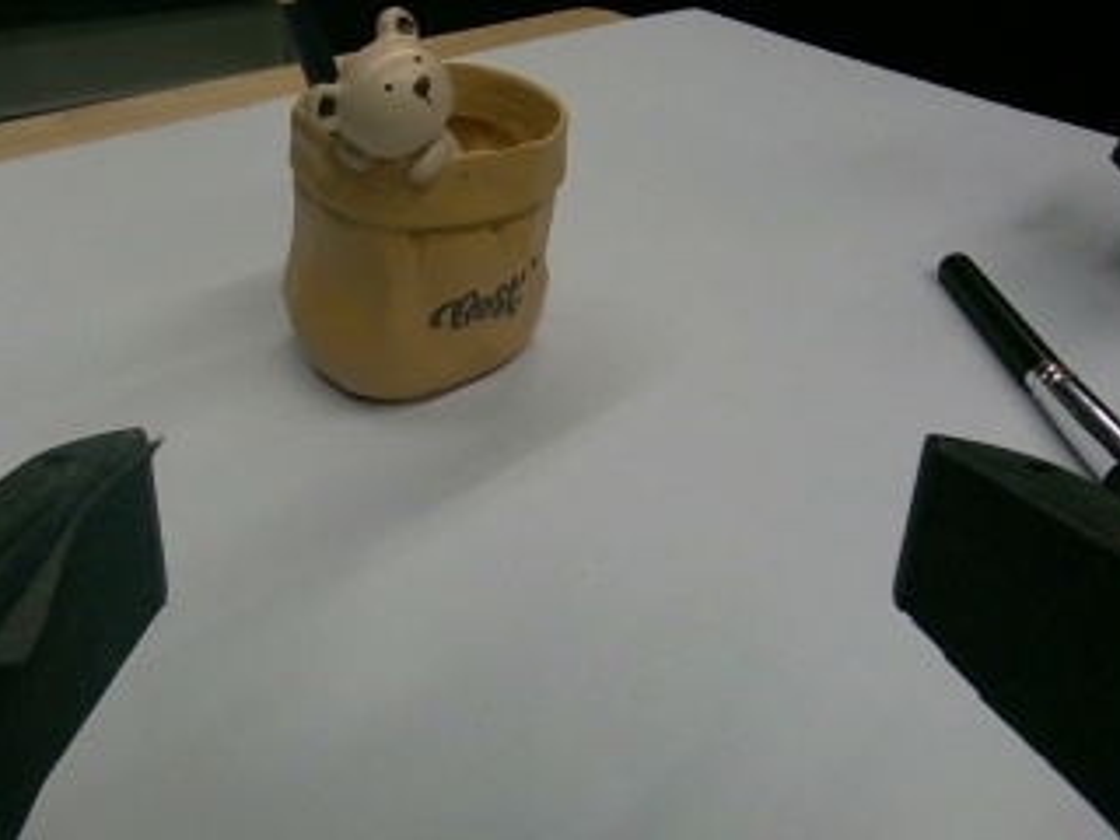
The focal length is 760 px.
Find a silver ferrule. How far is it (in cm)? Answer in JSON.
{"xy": [1100, 442], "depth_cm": 22.4}
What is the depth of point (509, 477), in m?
0.22
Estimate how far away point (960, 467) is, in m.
0.08
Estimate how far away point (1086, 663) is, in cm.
6.9
